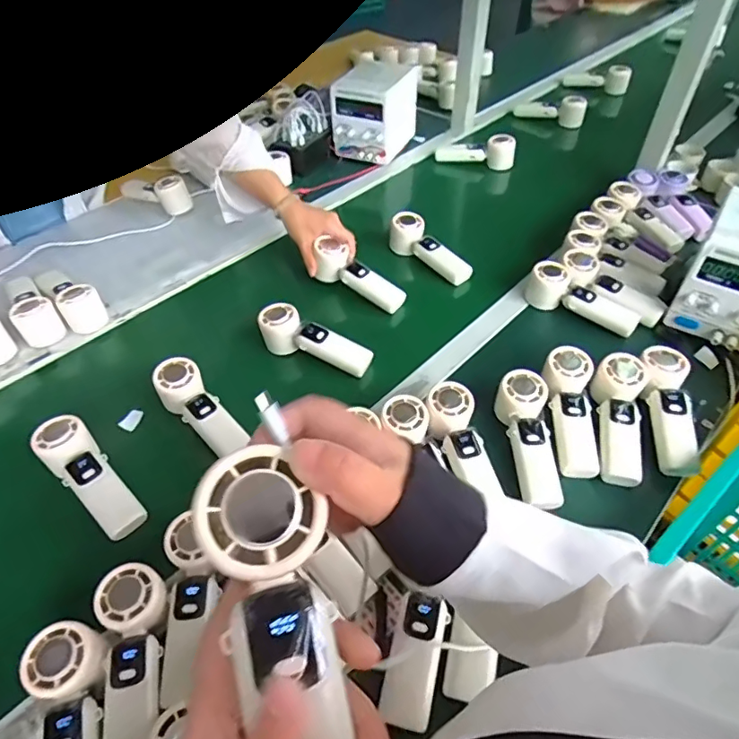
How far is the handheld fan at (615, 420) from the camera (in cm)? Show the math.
Endpoints: (621, 352), (613, 485)
Real size ~ 16.4 cm
Apparent size = sqrt((621 - 613)**2 + (485 - 352)**2) = 133 px
Focal length ~ 520 px
Depth = focal length * real size / apparent size = 520 * 16.4 / 133 = 64.1 cm
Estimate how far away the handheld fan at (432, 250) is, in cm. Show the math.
Endpoints: (394, 215), (463, 284)
Real size ~ 16.4 cm
Apparent size = sqrt((463 - 394)**2 + (284 - 215)**2) = 98 px
Depth = focal length * real size / apparent size = 520 * 16.4 / 98 = 87.0 cm
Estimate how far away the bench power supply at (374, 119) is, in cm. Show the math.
Endpoints: (375, 61), (375, 165)
Real size ~ 22.7 cm
Apparent size = 165 - 61 = 104 px
Depth = focal length * real size / apparent size = 520 * 22.7 / 104 = 113.5 cm
